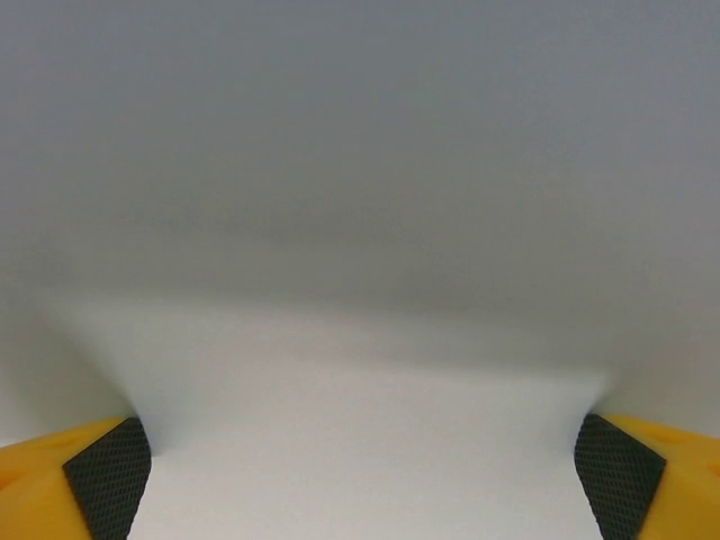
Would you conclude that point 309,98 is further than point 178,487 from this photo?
No

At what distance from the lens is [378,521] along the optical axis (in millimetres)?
107

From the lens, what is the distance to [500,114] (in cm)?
6.1

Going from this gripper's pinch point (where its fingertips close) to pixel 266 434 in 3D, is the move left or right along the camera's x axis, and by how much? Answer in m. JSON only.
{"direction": "left", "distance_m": 0.020}

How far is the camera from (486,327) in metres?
0.078

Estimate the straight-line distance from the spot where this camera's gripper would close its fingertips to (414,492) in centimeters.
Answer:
2.2

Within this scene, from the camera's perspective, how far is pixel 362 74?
0.058 meters

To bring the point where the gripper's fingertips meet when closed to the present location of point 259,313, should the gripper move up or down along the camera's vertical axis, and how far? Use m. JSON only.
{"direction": "up", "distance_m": 0.028}

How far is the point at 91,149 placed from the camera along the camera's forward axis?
63 mm

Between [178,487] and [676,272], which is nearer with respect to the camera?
[676,272]

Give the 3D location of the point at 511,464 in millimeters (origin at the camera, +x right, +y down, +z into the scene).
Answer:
(34, 42, 97)

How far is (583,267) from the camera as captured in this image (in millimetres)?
72

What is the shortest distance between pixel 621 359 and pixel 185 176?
0.271 ft

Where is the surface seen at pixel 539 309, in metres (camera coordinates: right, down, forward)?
(0.032, 0.007, 0.077)

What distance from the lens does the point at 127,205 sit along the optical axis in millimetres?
68

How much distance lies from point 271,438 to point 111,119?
0.219ft

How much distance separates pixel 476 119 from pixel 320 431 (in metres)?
0.067

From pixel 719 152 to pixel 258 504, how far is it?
0.369ft

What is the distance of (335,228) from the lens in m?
0.069

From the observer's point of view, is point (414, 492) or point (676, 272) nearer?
point (676, 272)

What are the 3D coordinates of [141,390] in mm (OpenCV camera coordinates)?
(-42, 24, 87)

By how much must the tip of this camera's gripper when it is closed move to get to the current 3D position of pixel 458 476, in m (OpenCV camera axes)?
(0.022, 0.011, 0.006)

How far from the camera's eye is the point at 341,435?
92mm
